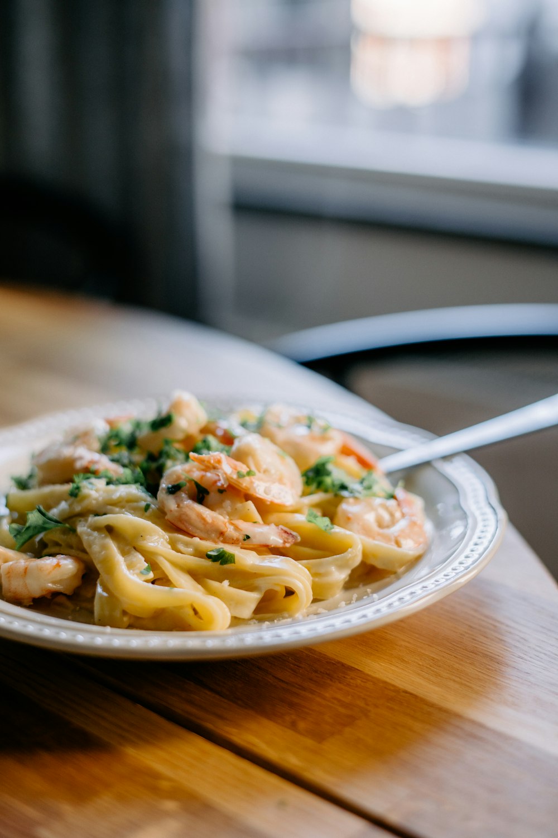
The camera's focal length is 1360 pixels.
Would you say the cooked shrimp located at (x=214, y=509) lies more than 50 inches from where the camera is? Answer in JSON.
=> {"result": false}
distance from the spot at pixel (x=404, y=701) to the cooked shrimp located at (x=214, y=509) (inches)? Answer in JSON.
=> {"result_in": 4.7}
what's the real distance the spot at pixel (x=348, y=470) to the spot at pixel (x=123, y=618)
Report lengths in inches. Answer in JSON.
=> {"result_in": 6.2}
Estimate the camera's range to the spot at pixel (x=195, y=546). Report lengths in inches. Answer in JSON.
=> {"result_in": 23.4}
